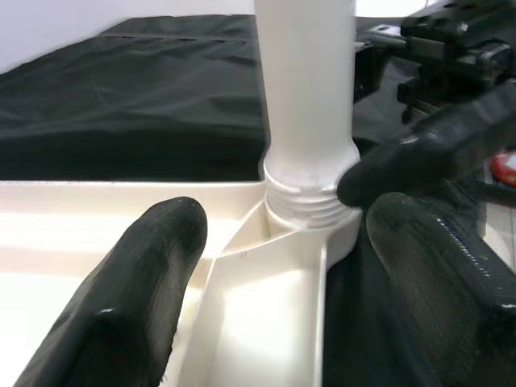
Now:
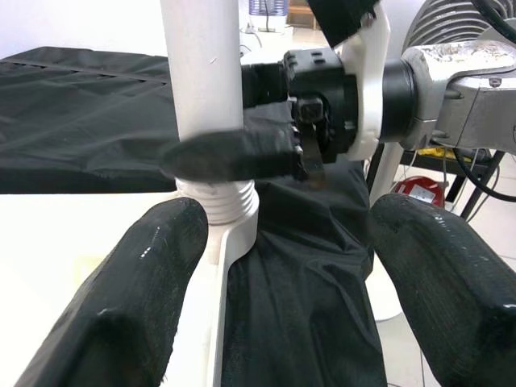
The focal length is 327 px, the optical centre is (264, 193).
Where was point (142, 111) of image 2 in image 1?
[220, 70]
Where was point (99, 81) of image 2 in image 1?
[180, 45]
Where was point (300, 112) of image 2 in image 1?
moved
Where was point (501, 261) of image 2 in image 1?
on the gripper
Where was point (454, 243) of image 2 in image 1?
on the gripper
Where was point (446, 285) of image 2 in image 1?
on the gripper
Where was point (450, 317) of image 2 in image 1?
on the gripper
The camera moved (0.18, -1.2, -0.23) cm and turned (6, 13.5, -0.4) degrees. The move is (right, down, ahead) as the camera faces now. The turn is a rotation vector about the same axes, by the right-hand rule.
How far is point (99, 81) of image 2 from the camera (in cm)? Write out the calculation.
In image 1: (180, 45)
Lens distortion: small
With the camera's turn undone = (180, 45) rotated by (-6, -13.5, 0.4) degrees = (98, 72)
Disparity in y = 72 − 81 = -9 px, too small to triangulate
Depth by eye ≈ 48.0 cm
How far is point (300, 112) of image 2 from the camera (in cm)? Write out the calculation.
In image 1: it moved, so can't triangulate
Depth by eye ≈ 16.6 cm
